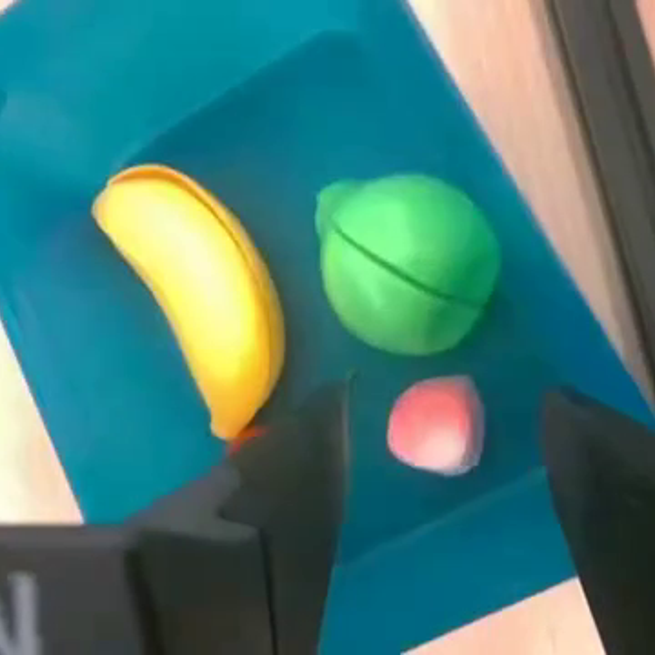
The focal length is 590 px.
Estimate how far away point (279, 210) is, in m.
0.21
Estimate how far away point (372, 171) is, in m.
0.20
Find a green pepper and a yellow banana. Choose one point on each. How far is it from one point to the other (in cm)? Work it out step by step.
Green pepper: pixel (408, 264), depth ≈ 15.0 cm
Yellow banana: pixel (206, 310), depth ≈ 17.4 cm
Difference in the image plane ≈ 5.9 cm
Depth difference = 17.4 − 15.0 = 2.4 cm
Distance = √(difference in the image plane² + depth difference²) = √(5.9² + 2.4²) = 6.4 cm
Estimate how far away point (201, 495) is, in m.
0.06
